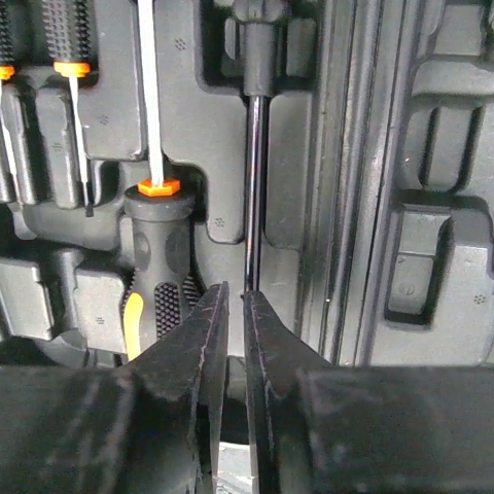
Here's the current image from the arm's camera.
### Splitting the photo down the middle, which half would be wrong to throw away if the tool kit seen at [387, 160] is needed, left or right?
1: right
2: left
1

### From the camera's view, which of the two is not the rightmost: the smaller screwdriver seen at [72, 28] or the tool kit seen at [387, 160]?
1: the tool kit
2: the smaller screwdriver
2

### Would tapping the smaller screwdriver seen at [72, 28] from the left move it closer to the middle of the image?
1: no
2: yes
2

